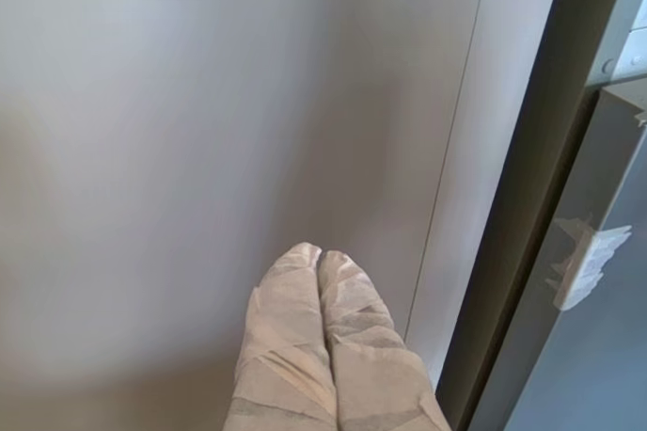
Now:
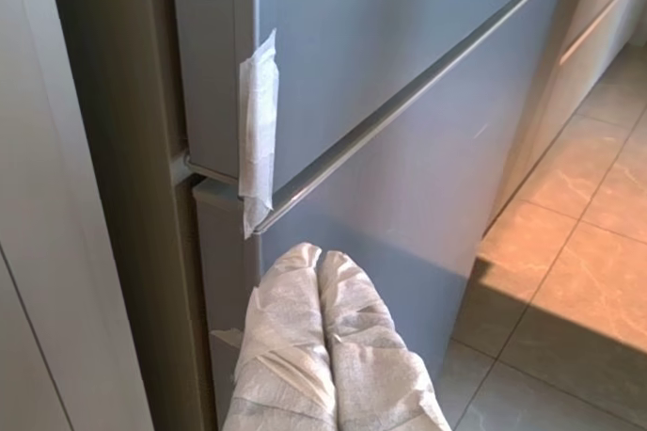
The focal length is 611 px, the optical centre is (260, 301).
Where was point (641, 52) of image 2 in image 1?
out of view
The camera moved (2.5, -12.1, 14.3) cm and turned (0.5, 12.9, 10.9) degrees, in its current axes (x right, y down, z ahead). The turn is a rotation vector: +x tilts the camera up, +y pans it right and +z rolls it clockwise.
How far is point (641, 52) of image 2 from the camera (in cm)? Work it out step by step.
In image 1: out of view, so can't triangulate
Depth by eye ≈ 236.1 cm
